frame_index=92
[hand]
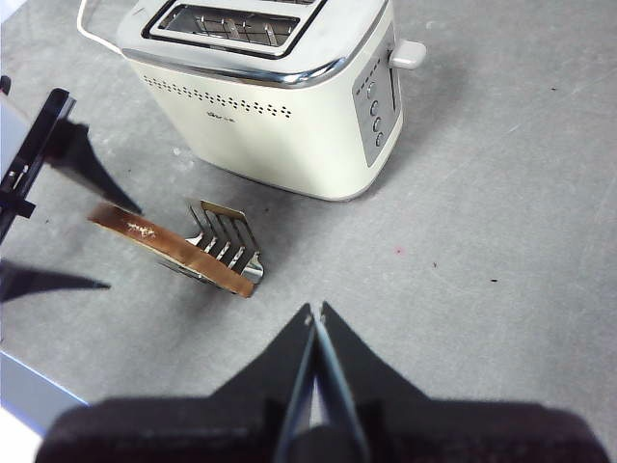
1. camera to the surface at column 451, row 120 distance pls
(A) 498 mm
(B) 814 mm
A
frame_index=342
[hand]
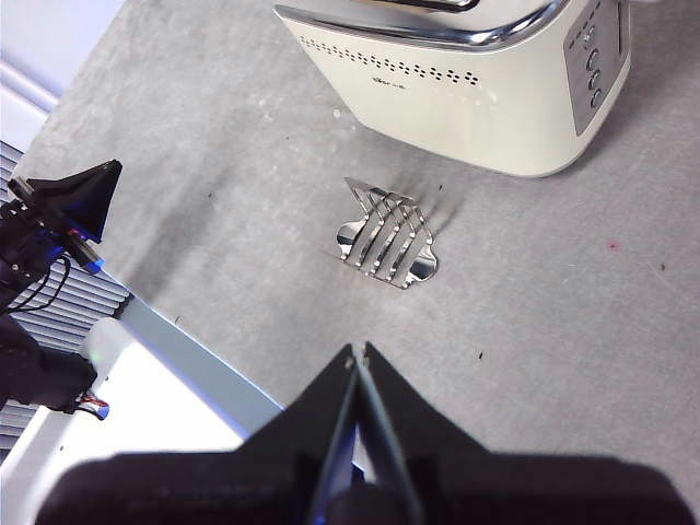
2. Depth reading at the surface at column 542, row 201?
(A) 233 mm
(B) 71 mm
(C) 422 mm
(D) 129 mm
C
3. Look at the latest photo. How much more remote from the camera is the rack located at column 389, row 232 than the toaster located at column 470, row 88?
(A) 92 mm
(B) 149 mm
B
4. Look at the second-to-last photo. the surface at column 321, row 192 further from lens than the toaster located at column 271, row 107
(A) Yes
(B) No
A
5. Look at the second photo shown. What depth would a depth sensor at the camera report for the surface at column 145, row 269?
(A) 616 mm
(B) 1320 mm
A
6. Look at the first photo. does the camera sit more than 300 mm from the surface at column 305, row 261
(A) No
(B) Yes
B
